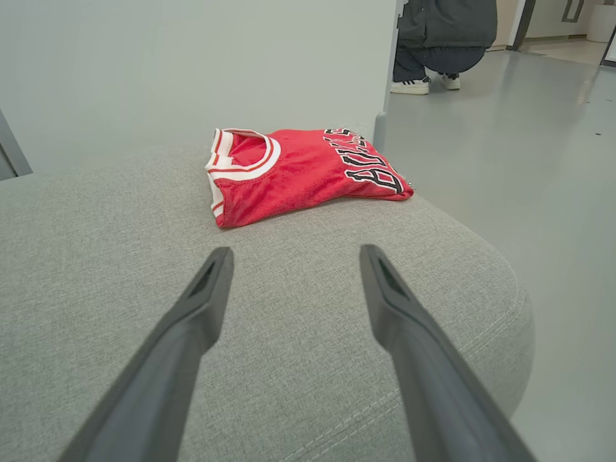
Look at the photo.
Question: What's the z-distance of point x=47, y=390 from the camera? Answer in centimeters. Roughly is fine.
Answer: 18 centimeters.

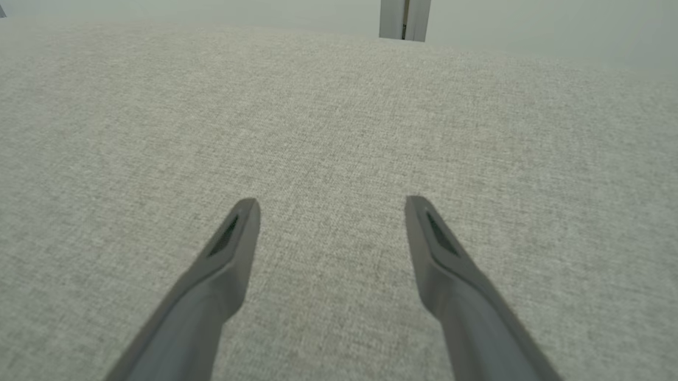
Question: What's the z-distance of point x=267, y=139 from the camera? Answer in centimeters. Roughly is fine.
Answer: 17 centimeters.

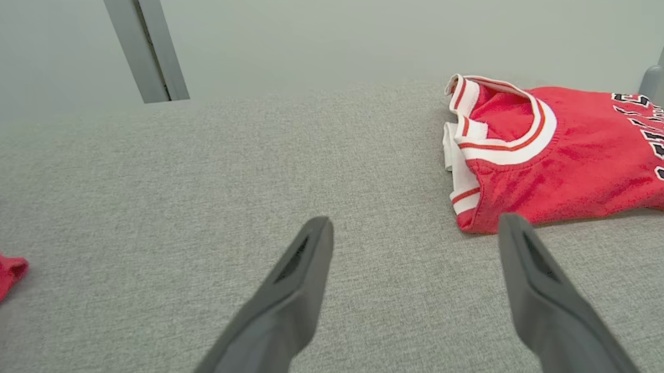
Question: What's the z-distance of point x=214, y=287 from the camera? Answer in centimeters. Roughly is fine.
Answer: 23 centimeters.

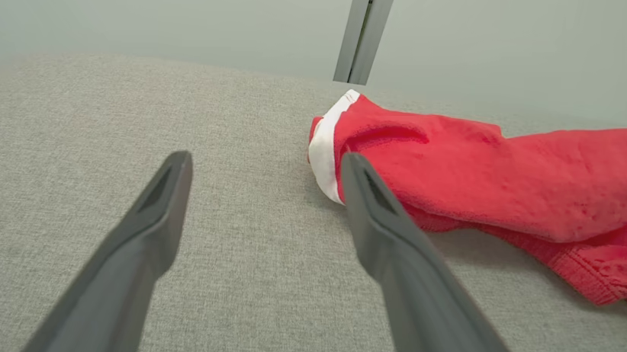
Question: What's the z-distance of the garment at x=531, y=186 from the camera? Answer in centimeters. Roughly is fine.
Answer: 25 centimeters.

